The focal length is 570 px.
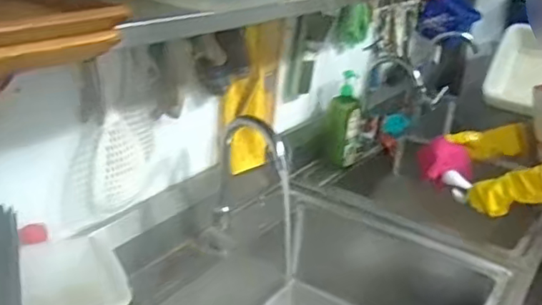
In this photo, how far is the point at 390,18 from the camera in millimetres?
1753

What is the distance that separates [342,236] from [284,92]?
47.7cm

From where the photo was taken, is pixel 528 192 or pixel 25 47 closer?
pixel 25 47

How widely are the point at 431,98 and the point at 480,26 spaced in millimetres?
519

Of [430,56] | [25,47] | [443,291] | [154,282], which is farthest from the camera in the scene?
[430,56]

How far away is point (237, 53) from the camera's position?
115.1 cm

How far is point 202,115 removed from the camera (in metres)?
1.209

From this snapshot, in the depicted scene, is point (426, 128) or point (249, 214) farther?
point (426, 128)

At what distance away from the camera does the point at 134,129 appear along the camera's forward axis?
0.993 metres

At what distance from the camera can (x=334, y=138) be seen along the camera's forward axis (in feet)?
5.117

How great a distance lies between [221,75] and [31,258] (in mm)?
507

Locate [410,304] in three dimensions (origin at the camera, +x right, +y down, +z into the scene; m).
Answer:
(0.374, 0.409, 1.543)

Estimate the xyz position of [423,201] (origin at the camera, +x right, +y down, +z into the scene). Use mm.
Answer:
(476, 153, 1787)

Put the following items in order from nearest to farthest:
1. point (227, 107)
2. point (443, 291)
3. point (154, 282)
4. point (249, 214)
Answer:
point (154, 282) → point (227, 107) → point (249, 214) → point (443, 291)

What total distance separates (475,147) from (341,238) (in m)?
0.440

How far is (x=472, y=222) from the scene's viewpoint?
1706mm

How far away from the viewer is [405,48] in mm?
1926

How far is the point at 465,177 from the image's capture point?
145.8 centimetres

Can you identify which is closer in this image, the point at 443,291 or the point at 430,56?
the point at 443,291

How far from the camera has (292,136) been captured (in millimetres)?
1531

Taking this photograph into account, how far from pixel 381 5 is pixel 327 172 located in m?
0.532

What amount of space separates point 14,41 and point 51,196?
1.910 feet

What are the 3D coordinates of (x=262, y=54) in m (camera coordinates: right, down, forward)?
(-0.019, -0.210, 1.235)
